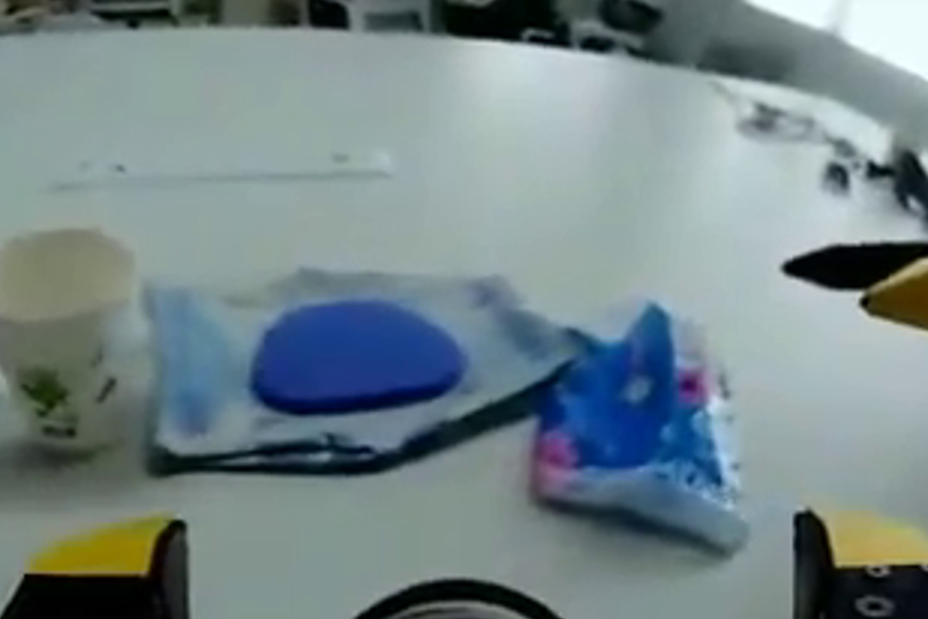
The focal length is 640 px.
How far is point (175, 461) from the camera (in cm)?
24.7
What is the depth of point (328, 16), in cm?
263.7
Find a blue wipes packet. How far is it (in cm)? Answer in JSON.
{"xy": [638, 422], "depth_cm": 29.8}
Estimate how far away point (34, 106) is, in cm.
55.7
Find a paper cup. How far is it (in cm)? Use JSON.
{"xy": [58, 326], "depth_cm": 19.7}
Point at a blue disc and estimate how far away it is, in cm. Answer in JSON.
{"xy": [343, 356], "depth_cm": 31.3}
